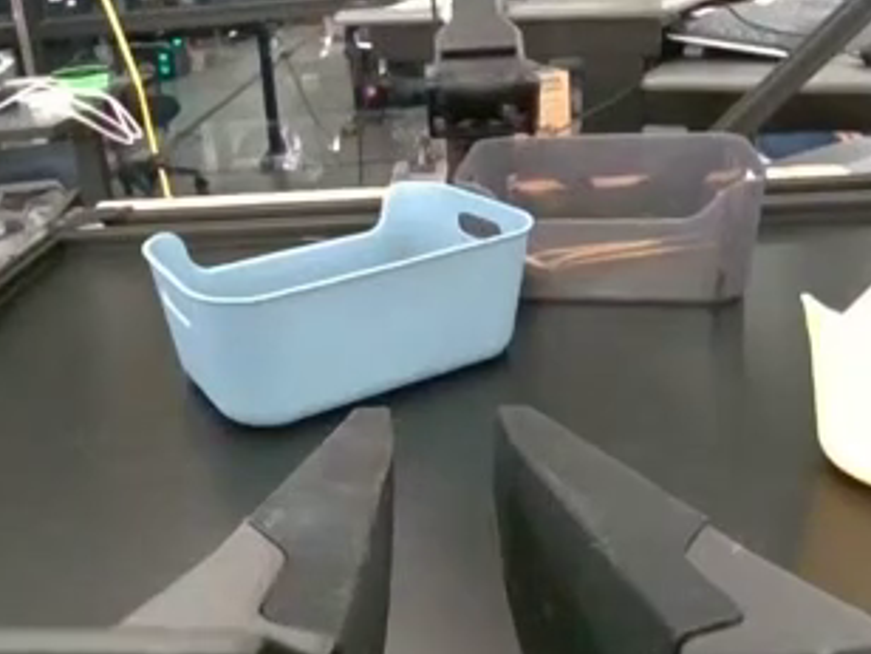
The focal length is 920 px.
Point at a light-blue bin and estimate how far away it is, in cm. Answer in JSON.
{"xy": [343, 304], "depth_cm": 46.0}
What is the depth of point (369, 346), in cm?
47.8
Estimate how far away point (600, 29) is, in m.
1.071
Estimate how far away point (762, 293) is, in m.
0.608
